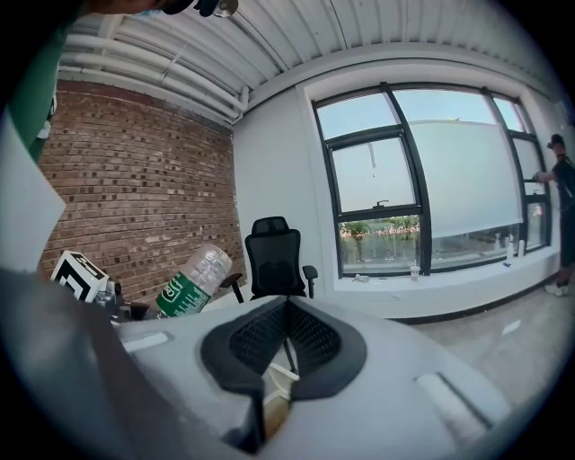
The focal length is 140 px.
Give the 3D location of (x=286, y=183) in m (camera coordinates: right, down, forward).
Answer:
(-0.033, -0.468, 1.314)

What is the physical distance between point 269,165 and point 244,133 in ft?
2.354

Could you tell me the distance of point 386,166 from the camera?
1121 mm

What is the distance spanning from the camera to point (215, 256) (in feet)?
0.603

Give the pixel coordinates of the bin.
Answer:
(279, 382)

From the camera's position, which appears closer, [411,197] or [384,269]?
[411,197]

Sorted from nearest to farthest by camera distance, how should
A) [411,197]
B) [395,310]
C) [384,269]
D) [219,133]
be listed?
[395,310]
[411,197]
[384,269]
[219,133]

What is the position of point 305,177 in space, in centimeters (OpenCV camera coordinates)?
(14.6, -49.8, 121.9)

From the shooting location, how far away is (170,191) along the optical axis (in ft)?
3.157

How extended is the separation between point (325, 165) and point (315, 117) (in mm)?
674

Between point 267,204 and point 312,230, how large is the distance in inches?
22.50

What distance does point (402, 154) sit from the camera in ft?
3.370

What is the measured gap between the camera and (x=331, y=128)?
132.0cm

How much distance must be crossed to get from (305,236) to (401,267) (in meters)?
1.073

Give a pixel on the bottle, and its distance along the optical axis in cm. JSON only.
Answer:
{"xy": [190, 282], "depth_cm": 14.9}

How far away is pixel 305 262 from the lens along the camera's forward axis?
1.282 metres

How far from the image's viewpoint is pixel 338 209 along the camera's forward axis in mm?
1369

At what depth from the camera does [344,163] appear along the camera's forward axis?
51.75 inches

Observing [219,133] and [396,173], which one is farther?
[219,133]
